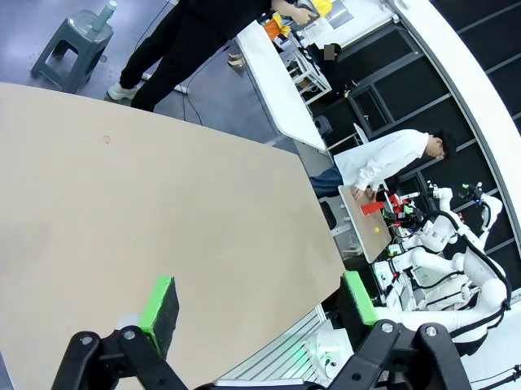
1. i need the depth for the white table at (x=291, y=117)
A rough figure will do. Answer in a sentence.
As far as I can tell, the white table at (x=291, y=117) is 165 centimeters from the camera.
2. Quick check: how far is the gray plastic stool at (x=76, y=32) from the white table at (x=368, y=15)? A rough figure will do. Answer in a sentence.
The actual distance between the gray plastic stool at (x=76, y=32) and the white table at (x=368, y=15) is close to 435 centimeters.
